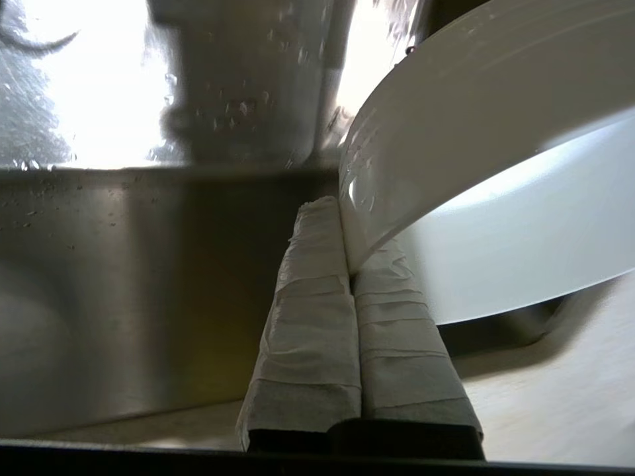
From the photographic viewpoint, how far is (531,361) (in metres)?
0.251

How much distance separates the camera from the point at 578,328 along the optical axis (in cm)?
24.8

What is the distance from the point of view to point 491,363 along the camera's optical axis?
0.807 ft

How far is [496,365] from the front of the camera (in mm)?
247

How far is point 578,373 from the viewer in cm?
27.2

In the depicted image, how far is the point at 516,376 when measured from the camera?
254 mm

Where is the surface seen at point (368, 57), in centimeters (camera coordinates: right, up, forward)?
(4.0, 14.3, 33.8)

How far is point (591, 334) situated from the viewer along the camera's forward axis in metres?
0.253

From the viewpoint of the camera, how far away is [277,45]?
0.316 meters

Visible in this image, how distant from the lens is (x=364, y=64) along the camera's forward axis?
1.103ft

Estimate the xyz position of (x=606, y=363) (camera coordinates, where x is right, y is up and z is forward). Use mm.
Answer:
(183, -80, 274)
